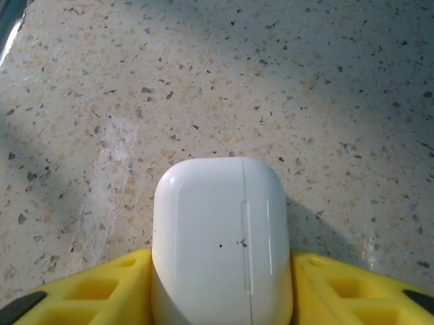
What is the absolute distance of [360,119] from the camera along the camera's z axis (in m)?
0.113

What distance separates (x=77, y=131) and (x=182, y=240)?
0.068 metres

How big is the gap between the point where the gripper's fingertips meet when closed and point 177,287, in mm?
22

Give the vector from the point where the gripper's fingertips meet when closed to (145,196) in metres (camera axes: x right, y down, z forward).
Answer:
(-0.030, -0.022, 0.010)

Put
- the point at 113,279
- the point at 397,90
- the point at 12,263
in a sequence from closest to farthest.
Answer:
the point at 113,279, the point at 12,263, the point at 397,90

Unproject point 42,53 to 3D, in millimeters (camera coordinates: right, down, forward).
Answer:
(-81, -52, 121)

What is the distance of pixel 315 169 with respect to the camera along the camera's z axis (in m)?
0.107

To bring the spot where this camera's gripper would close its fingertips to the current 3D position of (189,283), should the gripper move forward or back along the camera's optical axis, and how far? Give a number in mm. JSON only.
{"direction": "back", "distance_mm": 18}

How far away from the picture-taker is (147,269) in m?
0.079

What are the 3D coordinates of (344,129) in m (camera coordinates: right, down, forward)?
(0.054, -0.015, 0.112)

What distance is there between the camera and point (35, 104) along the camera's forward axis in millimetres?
113

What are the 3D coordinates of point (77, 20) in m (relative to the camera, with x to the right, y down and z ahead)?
(-0.068, -0.070, 0.126)

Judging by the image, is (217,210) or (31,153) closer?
(217,210)

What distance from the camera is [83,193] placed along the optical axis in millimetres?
103

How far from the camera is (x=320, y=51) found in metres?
0.123

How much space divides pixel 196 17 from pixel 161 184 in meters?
0.087

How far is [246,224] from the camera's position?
80 millimetres

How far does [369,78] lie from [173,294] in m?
0.120

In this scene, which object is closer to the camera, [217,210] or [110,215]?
[217,210]

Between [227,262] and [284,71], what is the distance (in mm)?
87

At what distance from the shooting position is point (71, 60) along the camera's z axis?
120mm

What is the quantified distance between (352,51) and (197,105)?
77 mm

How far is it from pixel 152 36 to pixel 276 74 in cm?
6.0

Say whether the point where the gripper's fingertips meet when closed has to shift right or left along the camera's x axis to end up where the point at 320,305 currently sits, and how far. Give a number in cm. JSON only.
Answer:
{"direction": "right", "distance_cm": 2.3}

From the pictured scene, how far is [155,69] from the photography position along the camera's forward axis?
4.68 inches

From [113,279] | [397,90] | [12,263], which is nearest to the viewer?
[113,279]

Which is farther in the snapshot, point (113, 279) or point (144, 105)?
point (144, 105)
